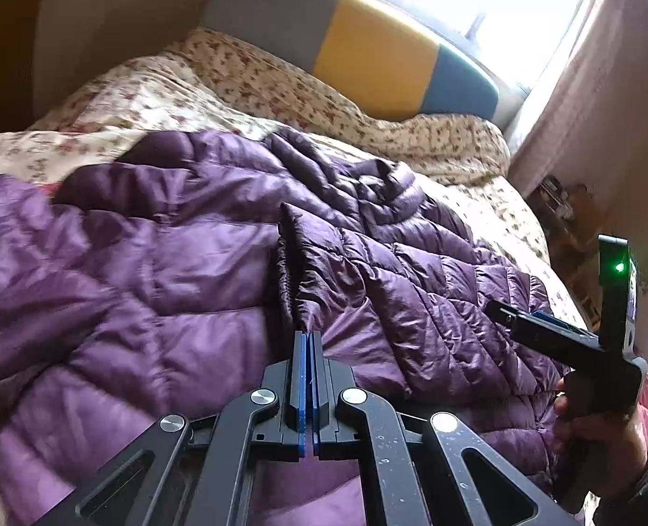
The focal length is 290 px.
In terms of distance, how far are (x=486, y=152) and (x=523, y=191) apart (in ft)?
1.607

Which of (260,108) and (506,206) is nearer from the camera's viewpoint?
(260,108)

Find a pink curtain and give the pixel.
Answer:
(578, 73)

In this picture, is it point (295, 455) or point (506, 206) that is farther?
point (506, 206)

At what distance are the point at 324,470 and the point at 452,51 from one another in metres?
1.179

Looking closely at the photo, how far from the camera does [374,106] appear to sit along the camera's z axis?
79.8cm

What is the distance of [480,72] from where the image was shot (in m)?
0.835

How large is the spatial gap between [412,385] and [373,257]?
84 mm

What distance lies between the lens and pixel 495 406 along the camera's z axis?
17.5 cm

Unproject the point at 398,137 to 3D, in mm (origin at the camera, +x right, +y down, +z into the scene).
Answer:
(236, -387, 816)

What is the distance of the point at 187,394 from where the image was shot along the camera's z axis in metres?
0.103

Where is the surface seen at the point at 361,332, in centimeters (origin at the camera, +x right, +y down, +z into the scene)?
(2.0, 3.7, 14.9)

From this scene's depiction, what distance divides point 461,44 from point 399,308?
1.408 meters

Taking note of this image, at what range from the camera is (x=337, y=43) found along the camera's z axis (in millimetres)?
663

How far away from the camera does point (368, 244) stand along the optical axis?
0.195m

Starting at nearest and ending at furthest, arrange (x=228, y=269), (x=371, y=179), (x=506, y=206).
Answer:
(x=228, y=269)
(x=371, y=179)
(x=506, y=206)

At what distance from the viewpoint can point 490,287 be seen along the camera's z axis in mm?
253

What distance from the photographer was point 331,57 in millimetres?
685
